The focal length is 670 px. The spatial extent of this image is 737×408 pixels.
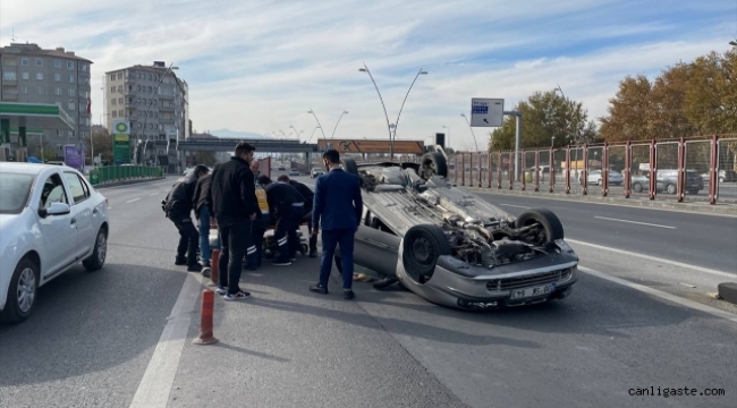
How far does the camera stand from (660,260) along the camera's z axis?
1078 centimetres

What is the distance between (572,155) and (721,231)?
52.7 feet

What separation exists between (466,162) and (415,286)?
37339mm

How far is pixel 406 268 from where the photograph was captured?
7305 mm

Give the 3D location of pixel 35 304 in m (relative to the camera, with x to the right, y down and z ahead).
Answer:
(-3.57, 1.08, 7.20)

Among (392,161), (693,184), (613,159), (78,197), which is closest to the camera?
(78,197)

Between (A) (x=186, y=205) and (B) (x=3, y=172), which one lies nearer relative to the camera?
(B) (x=3, y=172)

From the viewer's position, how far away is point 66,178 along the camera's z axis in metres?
8.33

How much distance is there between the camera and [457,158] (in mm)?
45844

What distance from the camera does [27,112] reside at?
3488 cm

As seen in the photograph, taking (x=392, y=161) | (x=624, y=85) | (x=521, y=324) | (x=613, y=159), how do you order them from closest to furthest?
1. (x=521, y=324)
2. (x=392, y=161)
3. (x=613, y=159)
4. (x=624, y=85)

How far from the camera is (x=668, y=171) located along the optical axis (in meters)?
23.9

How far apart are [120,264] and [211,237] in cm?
136

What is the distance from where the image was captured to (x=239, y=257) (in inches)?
291

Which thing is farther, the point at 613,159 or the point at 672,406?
the point at 613,159

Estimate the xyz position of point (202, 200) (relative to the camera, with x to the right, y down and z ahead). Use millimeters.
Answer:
(-2161, -52, 8734)

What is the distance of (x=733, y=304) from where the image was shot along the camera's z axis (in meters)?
7.41

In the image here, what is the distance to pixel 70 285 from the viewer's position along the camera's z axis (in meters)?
8.29

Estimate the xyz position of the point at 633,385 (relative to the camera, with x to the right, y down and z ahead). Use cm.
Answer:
(192, 132, 488)

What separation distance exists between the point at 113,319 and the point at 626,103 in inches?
1961

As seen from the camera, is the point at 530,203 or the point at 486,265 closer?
the point at 486,265

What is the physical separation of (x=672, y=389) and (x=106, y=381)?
4.09 metres

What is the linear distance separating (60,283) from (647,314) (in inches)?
270
